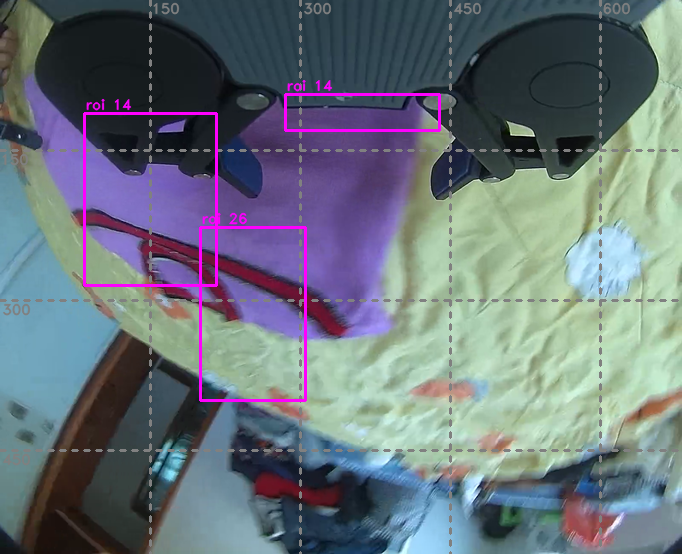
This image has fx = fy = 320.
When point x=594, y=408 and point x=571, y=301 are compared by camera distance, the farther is point x=594, y=408.
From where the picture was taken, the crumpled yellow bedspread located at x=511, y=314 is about 9.1 in away.
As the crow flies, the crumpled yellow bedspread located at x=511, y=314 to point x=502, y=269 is 2.0 in.
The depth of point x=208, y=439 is 80.9 in.
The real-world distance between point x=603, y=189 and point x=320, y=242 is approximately 7.8 in.
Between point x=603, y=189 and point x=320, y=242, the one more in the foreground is point x=603, y=189.
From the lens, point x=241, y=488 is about 71.6 in away.
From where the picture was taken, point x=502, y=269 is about 8.1 in away.
